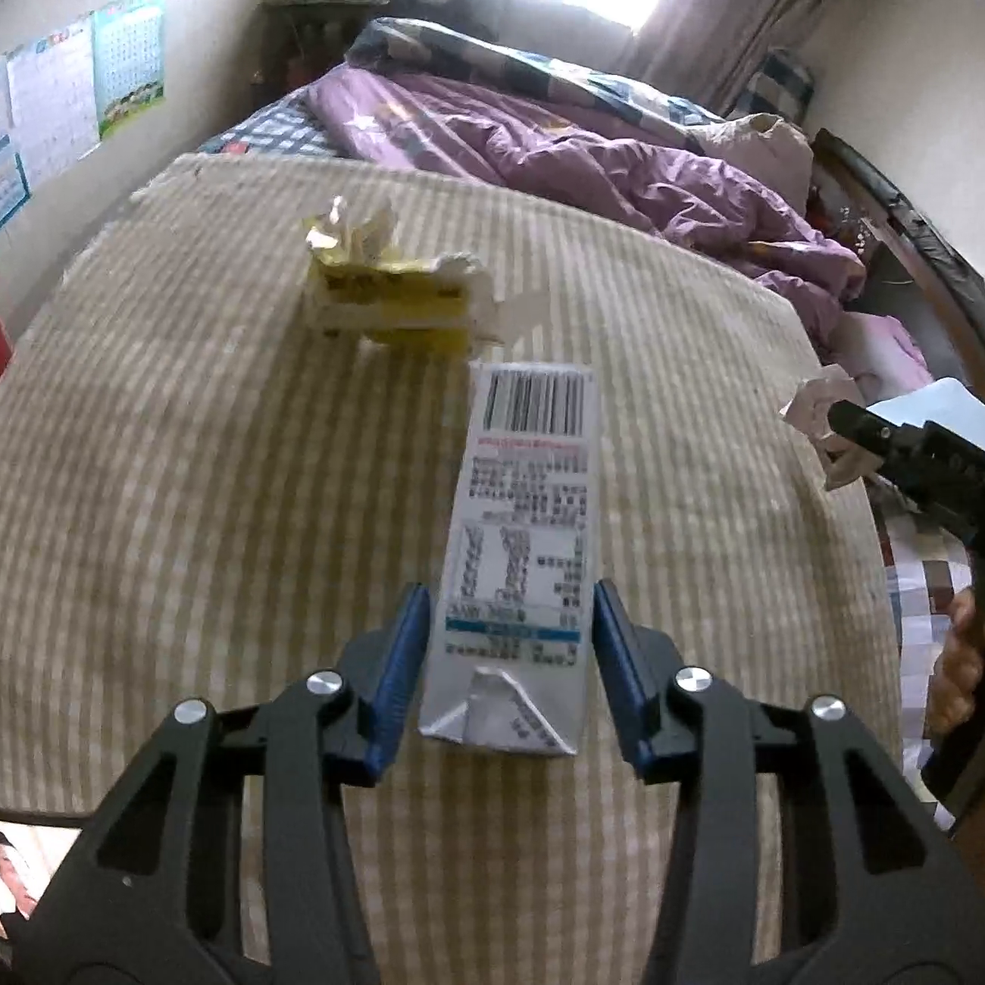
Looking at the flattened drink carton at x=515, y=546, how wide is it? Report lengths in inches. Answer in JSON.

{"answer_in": 1.5}

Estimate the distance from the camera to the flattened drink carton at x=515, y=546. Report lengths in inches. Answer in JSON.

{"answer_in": 4.6}

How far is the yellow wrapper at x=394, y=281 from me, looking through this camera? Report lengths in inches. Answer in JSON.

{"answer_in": 6.5}

